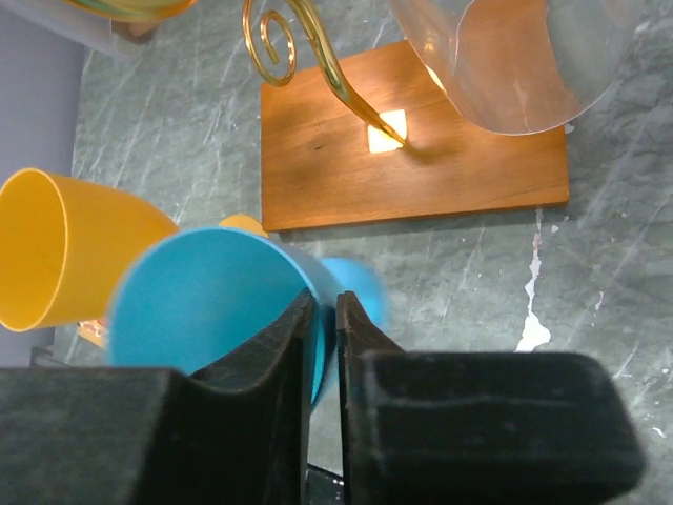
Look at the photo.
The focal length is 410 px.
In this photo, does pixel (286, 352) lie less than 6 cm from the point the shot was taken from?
No
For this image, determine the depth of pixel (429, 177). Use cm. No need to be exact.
26 cm
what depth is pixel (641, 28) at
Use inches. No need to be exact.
9 in
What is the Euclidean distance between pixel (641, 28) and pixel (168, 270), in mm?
285 mm
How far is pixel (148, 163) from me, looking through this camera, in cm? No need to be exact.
42 cm
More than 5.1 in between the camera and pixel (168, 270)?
Yes
